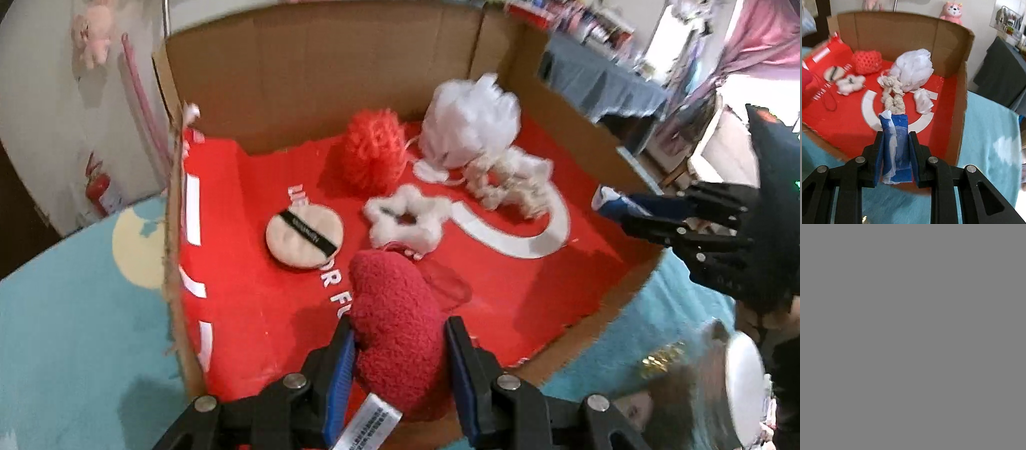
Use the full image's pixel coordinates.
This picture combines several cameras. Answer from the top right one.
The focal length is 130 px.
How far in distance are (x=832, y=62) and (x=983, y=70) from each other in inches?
45.85

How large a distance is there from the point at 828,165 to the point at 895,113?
13.9cm

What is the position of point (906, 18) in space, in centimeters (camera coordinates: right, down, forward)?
(-0.8, -19.8, 21.7)

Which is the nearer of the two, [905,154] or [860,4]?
[905,154]

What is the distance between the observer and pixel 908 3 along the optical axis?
80.7 cm

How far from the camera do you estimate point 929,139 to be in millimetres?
204

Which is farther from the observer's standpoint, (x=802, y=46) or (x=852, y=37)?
(x=802, y=46)

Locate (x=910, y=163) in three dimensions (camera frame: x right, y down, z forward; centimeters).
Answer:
(-0.2, 4.6, 10.7)

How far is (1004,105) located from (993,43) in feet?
2.10

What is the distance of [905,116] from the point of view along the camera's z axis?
0.418ft

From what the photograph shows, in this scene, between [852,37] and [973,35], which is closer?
[973,35]

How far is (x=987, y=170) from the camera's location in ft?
0.61

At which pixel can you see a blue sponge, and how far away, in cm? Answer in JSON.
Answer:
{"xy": [898, 146], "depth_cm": 11.1}

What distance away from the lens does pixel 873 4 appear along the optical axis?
0.80 metres

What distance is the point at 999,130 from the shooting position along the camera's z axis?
24.1 cm

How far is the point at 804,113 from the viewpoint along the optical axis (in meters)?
0.18

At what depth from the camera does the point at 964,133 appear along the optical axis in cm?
22.6

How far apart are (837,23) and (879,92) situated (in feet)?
0.85

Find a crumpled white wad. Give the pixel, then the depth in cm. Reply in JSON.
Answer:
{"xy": [923, 101], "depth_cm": 22.5}
